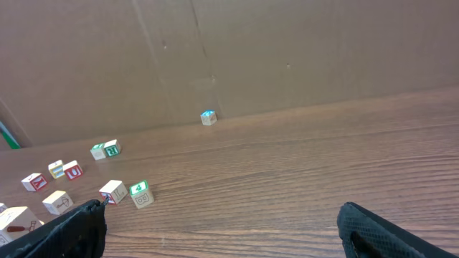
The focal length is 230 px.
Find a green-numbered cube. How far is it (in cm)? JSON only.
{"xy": [140, 193], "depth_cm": 38.2}
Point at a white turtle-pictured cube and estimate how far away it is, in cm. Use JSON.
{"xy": [58, 203], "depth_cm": 42.3}
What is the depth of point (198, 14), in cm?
54.3
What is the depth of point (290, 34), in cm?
52.5
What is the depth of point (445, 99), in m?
0.473
